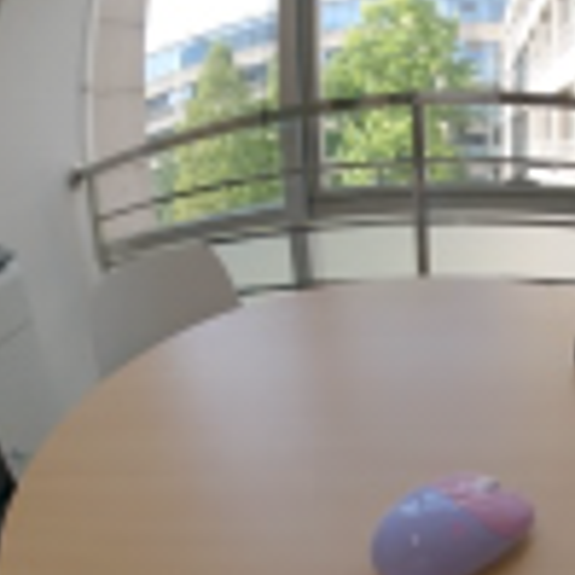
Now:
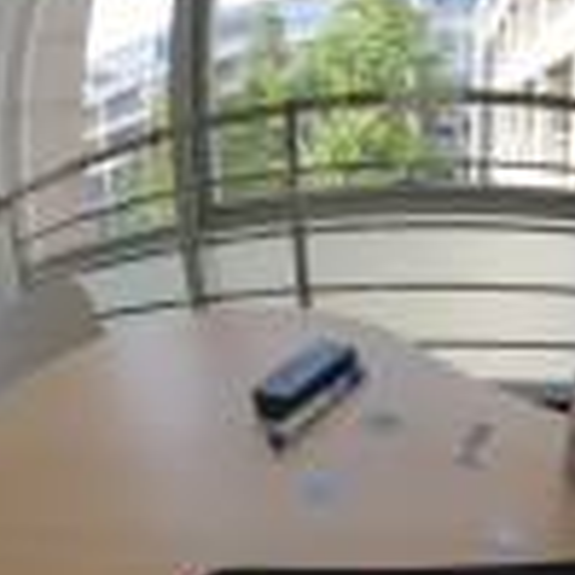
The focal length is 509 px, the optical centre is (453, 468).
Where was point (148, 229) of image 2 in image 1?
[246, 211]
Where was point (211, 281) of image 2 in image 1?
[318, 266]
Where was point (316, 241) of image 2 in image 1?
[436, 231]
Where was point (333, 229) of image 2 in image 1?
[452, 221]
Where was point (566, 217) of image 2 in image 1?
out of view
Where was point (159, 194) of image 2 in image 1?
[261, 177]
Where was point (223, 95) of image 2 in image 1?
[336, 81]
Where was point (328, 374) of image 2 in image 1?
out of view
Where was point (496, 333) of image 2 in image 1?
out of view
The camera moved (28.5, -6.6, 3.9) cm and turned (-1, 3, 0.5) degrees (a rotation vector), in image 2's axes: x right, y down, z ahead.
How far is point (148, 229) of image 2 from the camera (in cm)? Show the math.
In image 1: (246, 211)
Lens distortion: too large to triangulate
Estimated depth ≈ 141.8 cm
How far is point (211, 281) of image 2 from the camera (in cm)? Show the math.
In image 1: (318, 266)
Lens distortion: too large to triangulate
Estimated depth ≈ 155.8 cm
